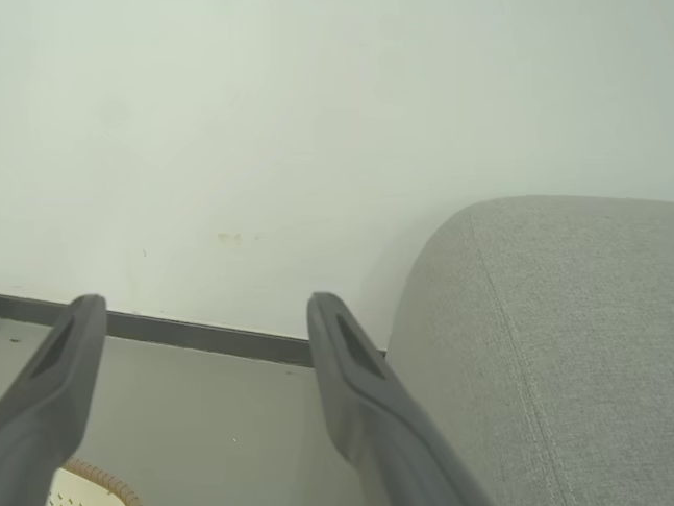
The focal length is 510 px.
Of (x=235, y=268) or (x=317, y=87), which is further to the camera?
(x=235, y=268)

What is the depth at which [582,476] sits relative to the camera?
0.862ft

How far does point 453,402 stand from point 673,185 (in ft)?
1.303

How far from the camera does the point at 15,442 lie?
63 mm

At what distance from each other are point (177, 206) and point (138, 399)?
0.282 metres

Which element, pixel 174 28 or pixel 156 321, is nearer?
pixel 174 28

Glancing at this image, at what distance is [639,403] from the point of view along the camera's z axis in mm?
291

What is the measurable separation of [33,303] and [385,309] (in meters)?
0.566

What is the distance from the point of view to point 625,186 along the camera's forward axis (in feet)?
2.013

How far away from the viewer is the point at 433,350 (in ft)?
1.442

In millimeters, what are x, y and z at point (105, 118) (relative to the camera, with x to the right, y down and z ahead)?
(-290, -173, 612)

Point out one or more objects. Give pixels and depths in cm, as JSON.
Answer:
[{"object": "seat", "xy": [602, 382], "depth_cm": 30.8}]

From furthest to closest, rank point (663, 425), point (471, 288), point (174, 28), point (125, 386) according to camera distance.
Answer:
point (125, 386) → point (174, 28) → point (471, 288) → point (663, 425)

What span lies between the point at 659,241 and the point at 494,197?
209 mm

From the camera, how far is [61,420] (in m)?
0.073

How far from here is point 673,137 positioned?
1.926 ft

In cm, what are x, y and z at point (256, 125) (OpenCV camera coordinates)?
(-9.5, -15.0, 60.7)

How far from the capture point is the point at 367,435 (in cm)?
7.8
